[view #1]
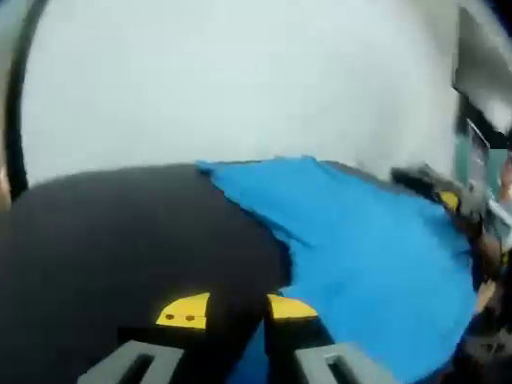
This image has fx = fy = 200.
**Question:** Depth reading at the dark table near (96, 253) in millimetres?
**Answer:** around 169 millimetres

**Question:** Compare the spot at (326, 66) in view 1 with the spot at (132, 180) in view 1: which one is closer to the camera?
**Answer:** the spot at (132, 180) in view 1

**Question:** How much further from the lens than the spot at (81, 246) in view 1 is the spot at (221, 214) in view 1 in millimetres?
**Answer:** around 125 millimetres

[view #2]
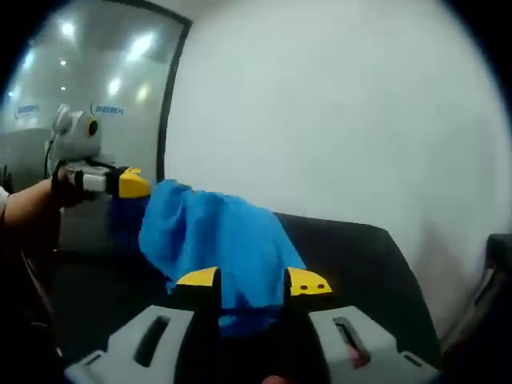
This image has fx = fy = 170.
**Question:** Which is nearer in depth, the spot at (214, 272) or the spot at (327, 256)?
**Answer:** the spot at (214, 272)

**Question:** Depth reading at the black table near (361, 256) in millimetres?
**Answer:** around 269 millimetres

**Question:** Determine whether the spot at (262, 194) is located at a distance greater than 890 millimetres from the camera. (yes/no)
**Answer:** no

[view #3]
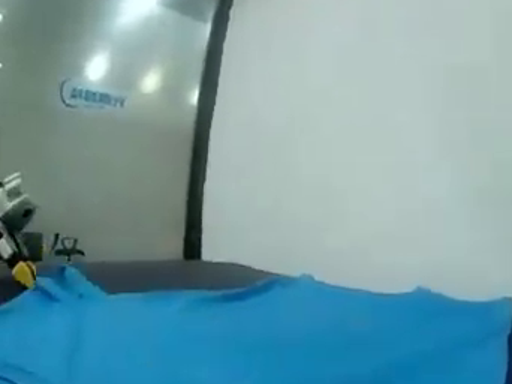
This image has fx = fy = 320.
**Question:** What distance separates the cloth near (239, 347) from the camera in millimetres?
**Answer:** around 254 millimetres

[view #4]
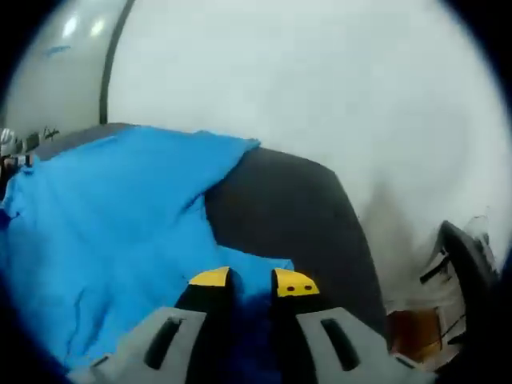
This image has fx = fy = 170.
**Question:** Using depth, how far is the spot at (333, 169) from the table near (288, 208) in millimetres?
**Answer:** around 360 millimetres

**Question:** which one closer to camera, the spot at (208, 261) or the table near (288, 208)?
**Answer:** the spot at (208, 261)

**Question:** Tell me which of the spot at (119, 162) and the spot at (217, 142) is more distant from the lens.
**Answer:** the spot at (217, 142)

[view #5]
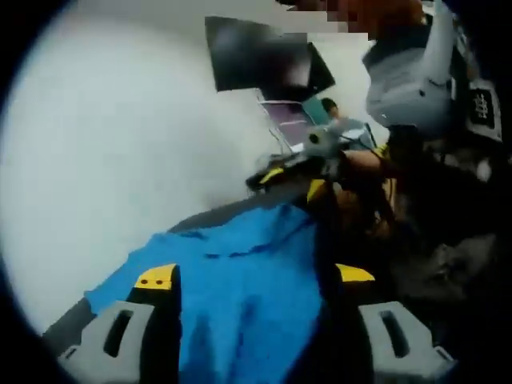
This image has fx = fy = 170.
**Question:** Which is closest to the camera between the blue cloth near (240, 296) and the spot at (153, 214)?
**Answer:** the blue cloth near (240, 296)

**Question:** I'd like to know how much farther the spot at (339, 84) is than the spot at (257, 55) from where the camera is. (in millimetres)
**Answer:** around 1305 millimetres

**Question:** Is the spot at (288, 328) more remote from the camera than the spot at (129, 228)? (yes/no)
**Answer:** no

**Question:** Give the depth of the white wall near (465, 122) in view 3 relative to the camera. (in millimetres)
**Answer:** around 518 millimetres

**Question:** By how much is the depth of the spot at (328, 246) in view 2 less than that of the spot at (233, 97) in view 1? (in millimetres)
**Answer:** 247 millimetres

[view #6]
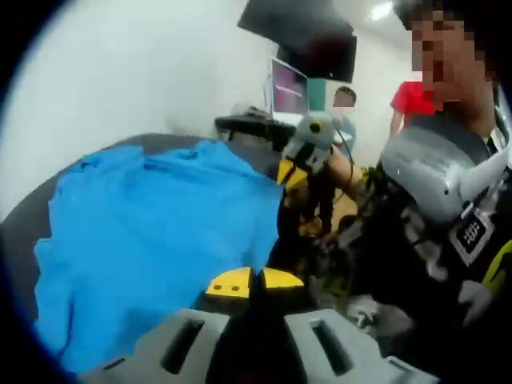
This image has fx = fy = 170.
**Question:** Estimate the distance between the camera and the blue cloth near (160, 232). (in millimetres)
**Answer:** around 172 millimetres

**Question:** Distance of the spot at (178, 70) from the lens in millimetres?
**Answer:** around 666 millimetres

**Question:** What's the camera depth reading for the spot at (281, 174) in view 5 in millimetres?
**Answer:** around 345 millimetres

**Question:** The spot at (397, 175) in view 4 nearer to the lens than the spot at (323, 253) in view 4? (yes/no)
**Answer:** no

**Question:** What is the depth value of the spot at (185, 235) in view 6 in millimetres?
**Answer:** around 176 millimetres

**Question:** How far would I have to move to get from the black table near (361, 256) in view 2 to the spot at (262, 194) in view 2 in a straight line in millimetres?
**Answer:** around 444 millimetres

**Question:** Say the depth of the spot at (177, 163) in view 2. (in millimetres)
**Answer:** around 952 millimetres

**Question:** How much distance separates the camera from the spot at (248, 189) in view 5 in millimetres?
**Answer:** around 1453 millimetres

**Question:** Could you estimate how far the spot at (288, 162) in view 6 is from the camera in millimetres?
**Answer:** around 300 millimetres

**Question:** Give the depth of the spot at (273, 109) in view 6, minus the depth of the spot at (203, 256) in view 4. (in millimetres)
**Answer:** 408 millimetres

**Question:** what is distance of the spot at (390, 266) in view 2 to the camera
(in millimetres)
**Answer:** around 215 millimetres

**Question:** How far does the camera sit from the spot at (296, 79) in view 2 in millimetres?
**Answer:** around 526 millimetres

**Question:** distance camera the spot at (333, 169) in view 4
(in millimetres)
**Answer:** around 507 millimetres

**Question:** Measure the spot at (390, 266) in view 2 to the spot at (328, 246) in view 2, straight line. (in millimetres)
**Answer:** around 144 millimetres

